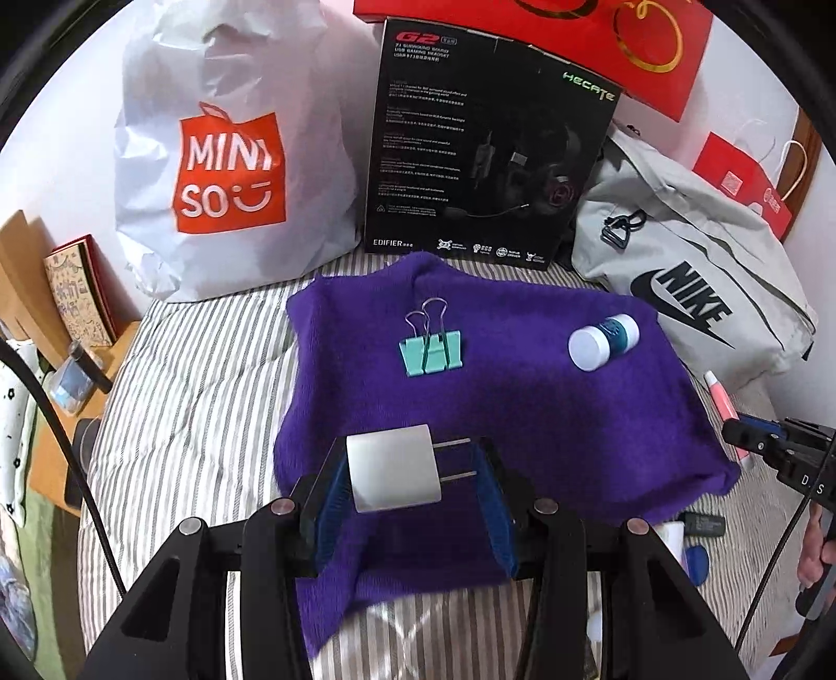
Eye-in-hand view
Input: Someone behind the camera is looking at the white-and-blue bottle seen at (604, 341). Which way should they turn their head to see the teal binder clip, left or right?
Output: Left
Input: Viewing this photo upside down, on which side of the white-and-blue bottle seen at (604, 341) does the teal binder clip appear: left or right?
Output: Right
